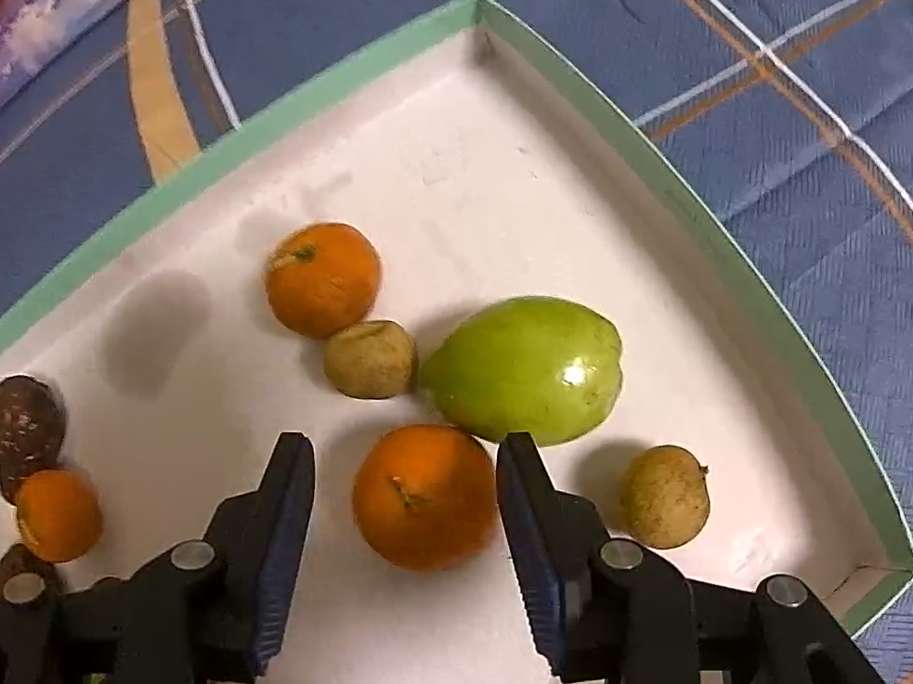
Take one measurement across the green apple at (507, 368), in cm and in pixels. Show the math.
True span ≈ 5.1 cm
Endpoints: (425, 362), (621, 377)
Apparent span = √((621 - 425)² + (377 - 362)²) = 197 px
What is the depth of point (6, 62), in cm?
32.3
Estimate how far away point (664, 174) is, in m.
0.146
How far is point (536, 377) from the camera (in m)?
0.129
